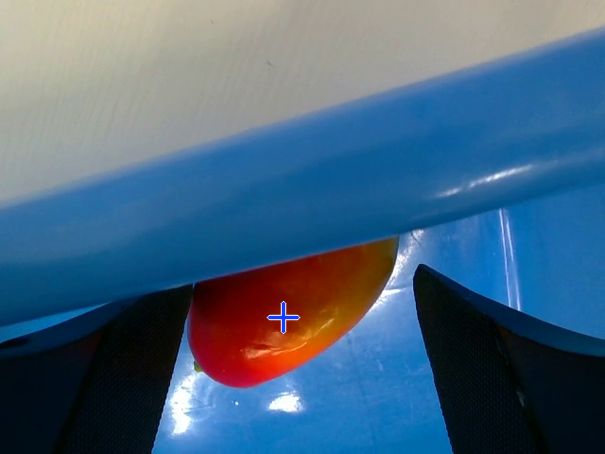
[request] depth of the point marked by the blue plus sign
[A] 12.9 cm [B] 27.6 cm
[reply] A
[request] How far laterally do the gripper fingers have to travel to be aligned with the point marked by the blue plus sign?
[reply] Left by 0.5 cm.
